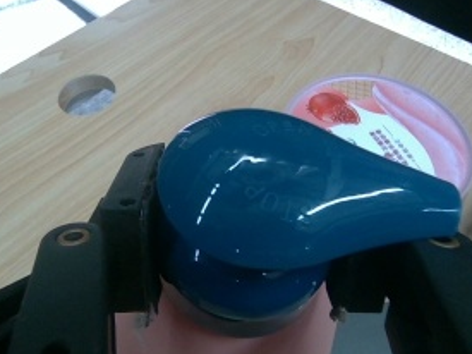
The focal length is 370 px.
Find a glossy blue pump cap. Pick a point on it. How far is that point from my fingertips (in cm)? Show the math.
Where the fingertips would meet: at (232, 188), depth: about 11.4 cm
Glossy blue pump cap: at (282, 200), depth: about 7.1 cm
Ahead = object depth - fingertip depth = 7.1 - 11.4 = -4.3 cm
Right of the fingertips: about 0.6 cm
Down from the fingertips: about 0.0 cm
Distance = sqrt(ahead^2 + right^2 + down^2) = sqrt((-4.3)^2 + 0.6^2 + 0.0^2) = 4.3 cm
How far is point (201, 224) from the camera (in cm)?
7.2
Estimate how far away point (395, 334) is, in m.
0.072
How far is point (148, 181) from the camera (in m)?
0.089
